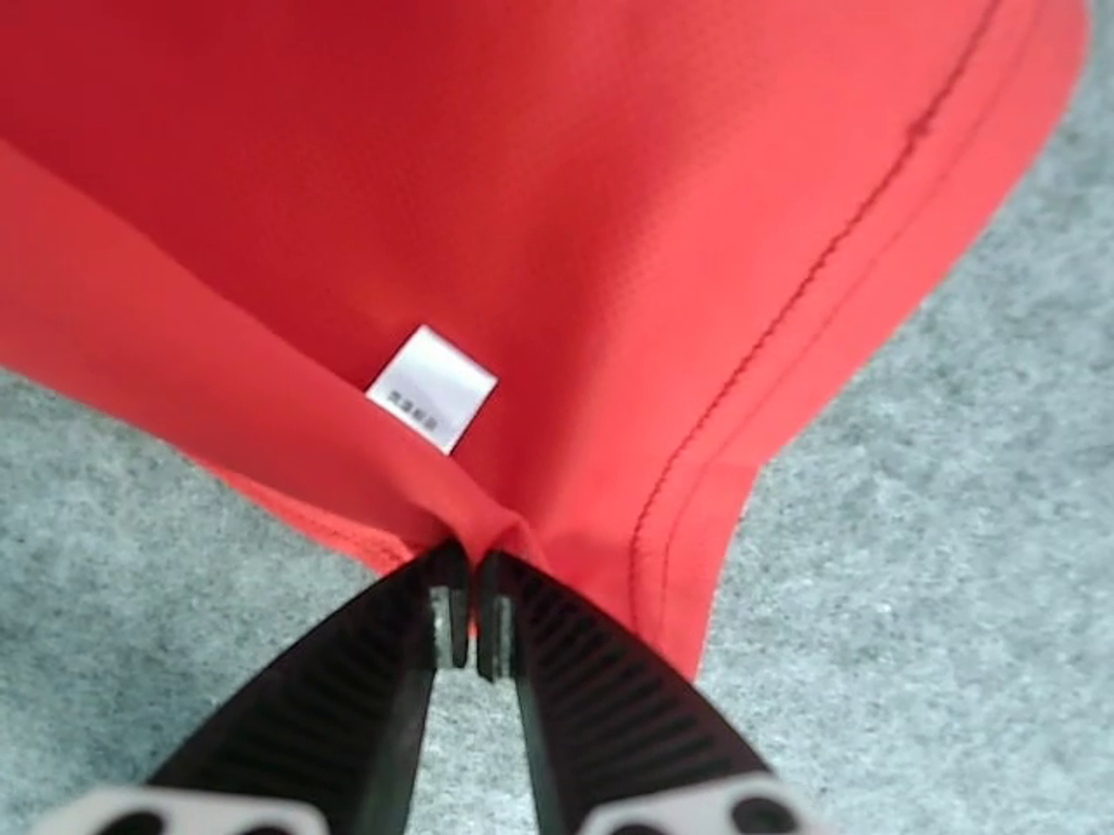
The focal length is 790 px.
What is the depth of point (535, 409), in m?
0.139
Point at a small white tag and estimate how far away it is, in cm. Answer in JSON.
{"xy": [436, 409], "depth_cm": 13.8}
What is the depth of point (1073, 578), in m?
0.156
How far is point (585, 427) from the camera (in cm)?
13.6
